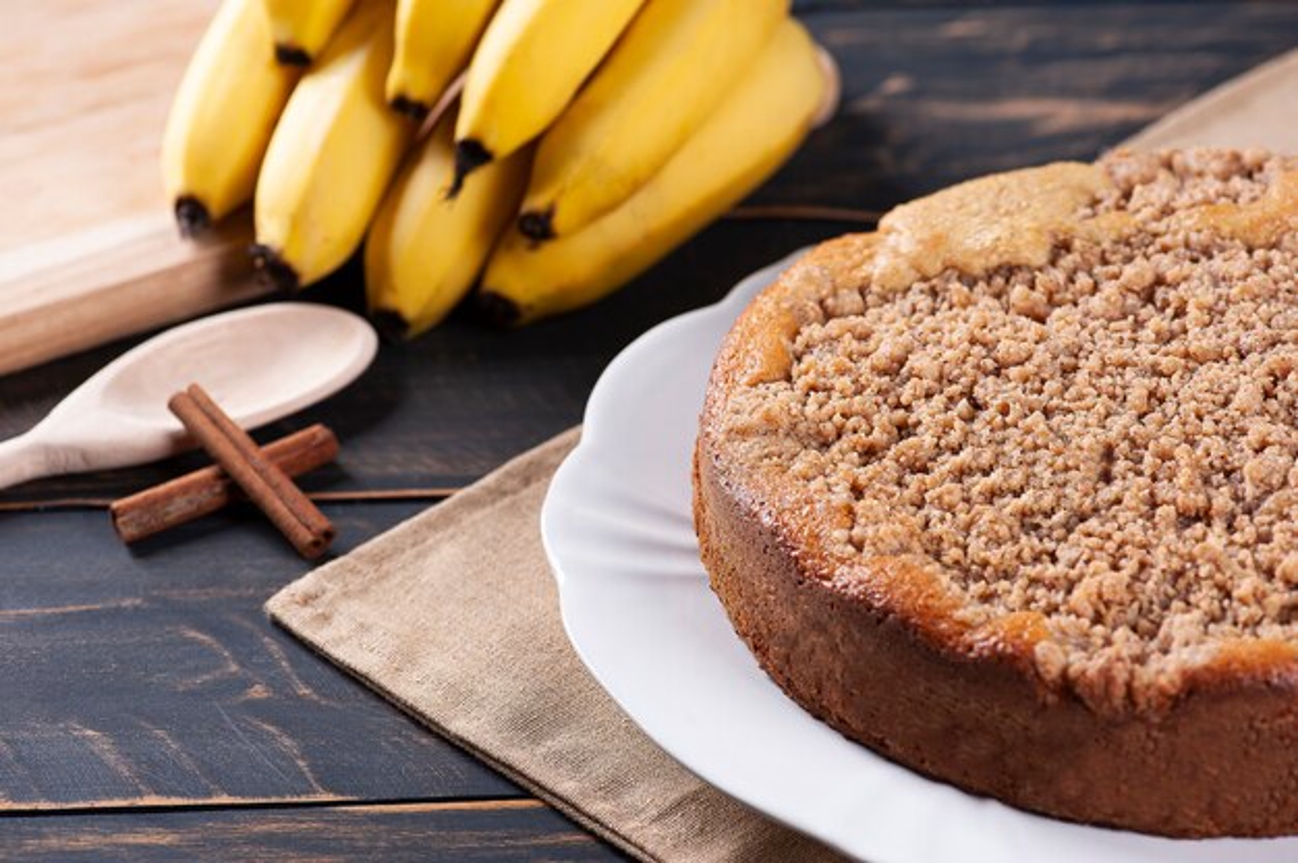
How much farther into the scene does the banana near (x=668, y=193) lie than the surface at (x=1077, y=281)?

15.0cm.

Is the cinnamon stick near (x=214, y=486) less than 120cm away from where the picture was taken?

Yes.

By what amount is the surface at (x=531, y=173) deeper than the surface at (x=905, y=351)?

16.8cm.

Estimate depth: the surface at (x=401, y=166).

96.1cm.

